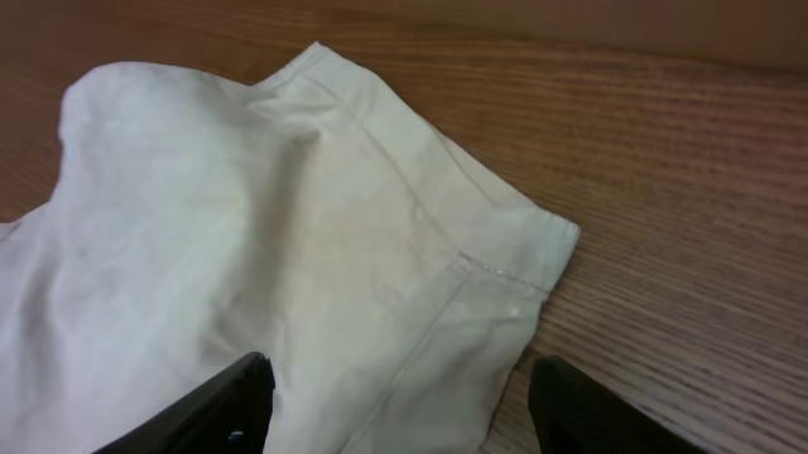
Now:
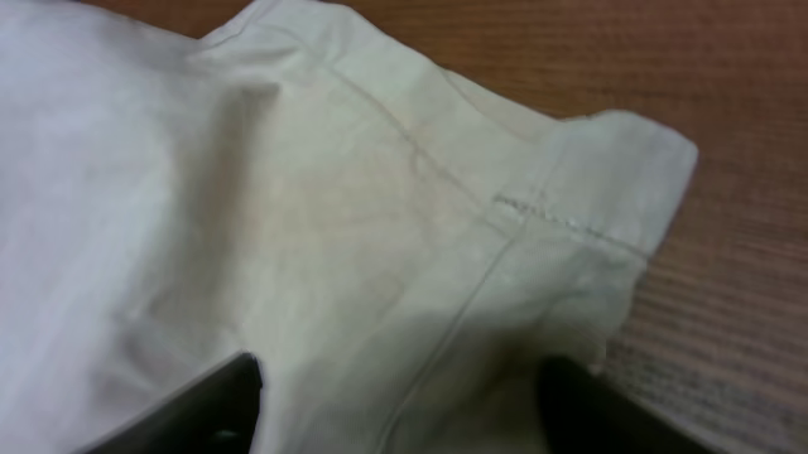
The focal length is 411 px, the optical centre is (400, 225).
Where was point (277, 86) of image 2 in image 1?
[318, 132]
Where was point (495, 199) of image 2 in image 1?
[466, 244]
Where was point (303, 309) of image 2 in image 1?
[331, 309]
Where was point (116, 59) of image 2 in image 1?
[209, 121]
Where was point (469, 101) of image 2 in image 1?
[458, 166]
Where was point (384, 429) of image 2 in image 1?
[378, 391]
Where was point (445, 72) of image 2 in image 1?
[444, 141]
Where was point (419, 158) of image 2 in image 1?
[418, 207]
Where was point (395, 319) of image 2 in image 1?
[391, 321]
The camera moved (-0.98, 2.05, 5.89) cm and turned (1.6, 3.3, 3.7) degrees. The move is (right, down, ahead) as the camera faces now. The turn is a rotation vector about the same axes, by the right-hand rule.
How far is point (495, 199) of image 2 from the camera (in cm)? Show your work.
In image 1: (466, 244)
Lens distortion: small
Without the rotation = (466, 244) rotated by (-1.6, -3.3, -3.7) degrees = (443, 252)
Parallax in y = 252 − 199 = 53 px
Pixels from centre = 252 − 225 = 27 px
Depth = (focal length × move down − pixels from centre × move ahead) / parallax = (411 × 2.05 − 27 × 5.89) / 53 = (842.55 − 159.03) / 53 = 683.52 / 53 = 12.9 cm
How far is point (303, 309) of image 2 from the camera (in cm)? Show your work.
In image 1: (331, 309)
Lens distortion: small
Without the rotation = (331, 309) rotated by (-1.6, -3.3, -3.7) degrees = (312, 327)
Parallax in y = 327 − 309 = 18 px
Pixels from centre = 327 − 225 = 102 px
Depth = (focal length × move down − pixels from centre × move ahead) / parallax = (411 × 2.05 − 102 × 5.89) / 18 = (842.55 − 600.78) / 18 = 241.77 / 18 = 13.4 cm
